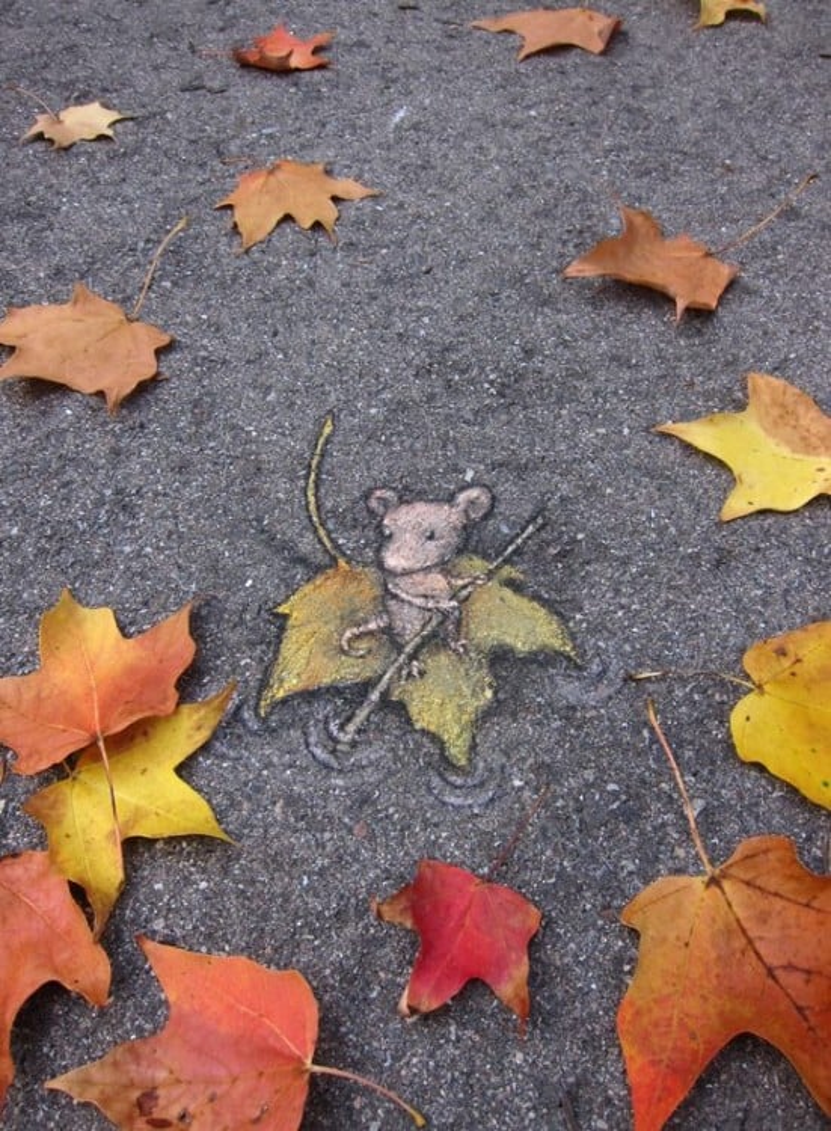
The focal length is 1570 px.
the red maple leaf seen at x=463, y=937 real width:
55 millimetres
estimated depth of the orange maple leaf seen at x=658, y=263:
717 millimetres
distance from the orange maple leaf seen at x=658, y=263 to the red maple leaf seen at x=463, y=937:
344 millimetres
